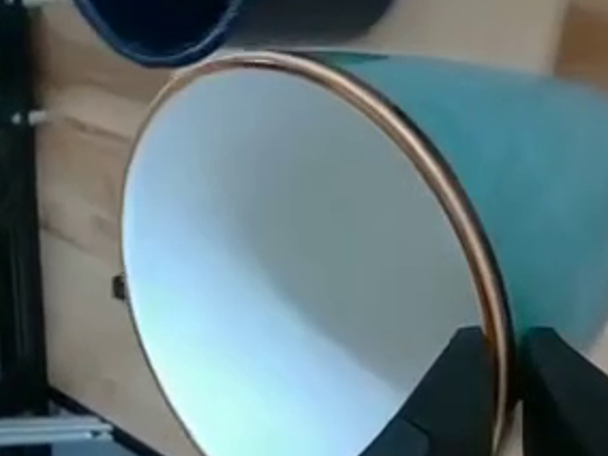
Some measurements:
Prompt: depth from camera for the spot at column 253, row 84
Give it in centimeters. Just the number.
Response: 13.0

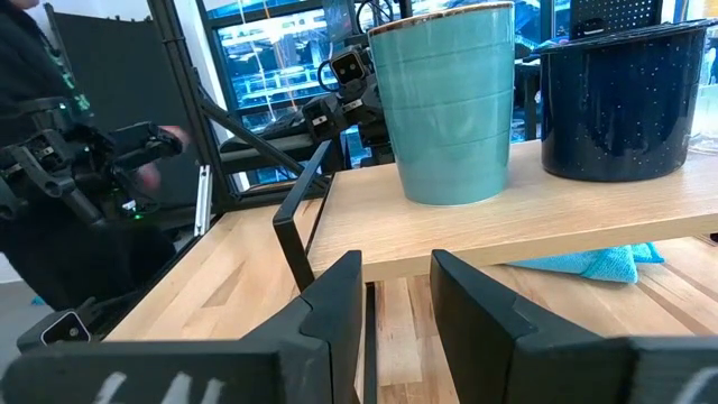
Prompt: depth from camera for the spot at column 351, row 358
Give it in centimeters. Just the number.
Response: 8.1

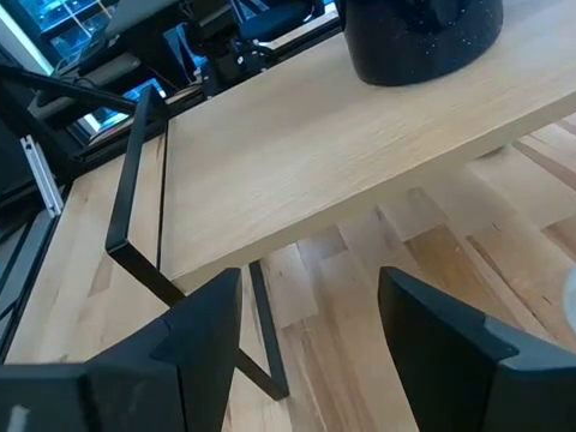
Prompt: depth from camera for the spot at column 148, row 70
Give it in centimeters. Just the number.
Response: 97.1

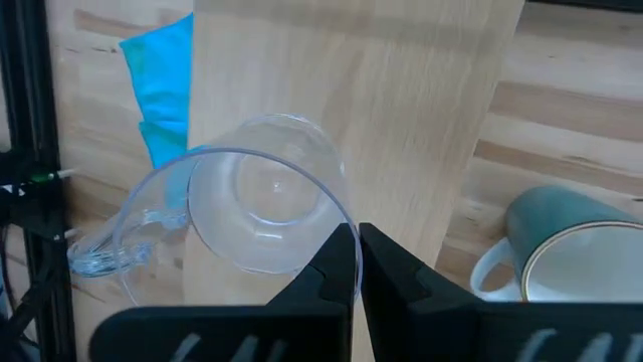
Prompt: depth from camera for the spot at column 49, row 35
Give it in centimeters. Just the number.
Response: 44.8

